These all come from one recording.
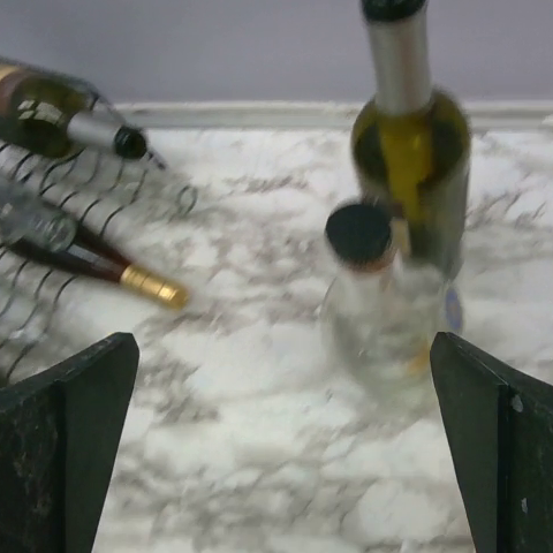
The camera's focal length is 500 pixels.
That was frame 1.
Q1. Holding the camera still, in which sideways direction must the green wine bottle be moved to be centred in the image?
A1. Right.

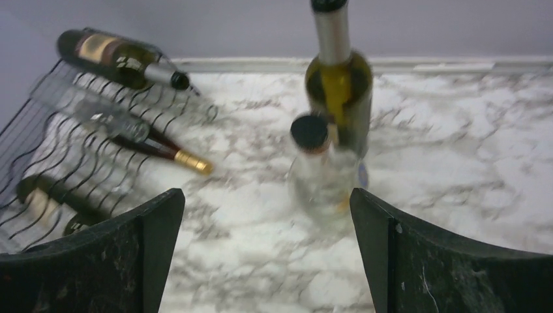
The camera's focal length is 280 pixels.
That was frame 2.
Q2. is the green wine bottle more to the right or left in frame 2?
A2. Left.

